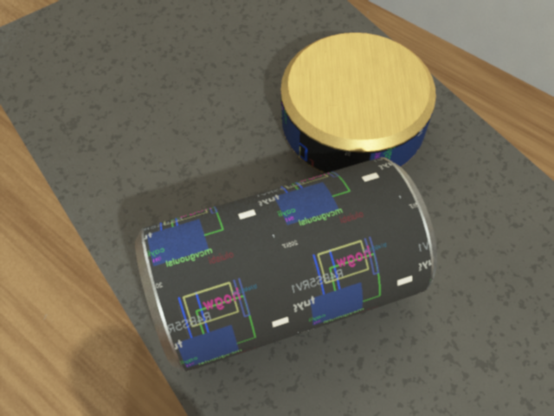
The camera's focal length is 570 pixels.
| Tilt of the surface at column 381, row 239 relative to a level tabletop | 31° |
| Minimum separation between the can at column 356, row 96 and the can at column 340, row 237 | 0.013 meters |
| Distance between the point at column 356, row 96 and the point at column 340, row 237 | 0.105 meters |
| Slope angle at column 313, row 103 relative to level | 0° |
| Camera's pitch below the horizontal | 60° |
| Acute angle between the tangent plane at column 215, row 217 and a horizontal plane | 30° |
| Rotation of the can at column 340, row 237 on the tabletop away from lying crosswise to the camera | 19° |
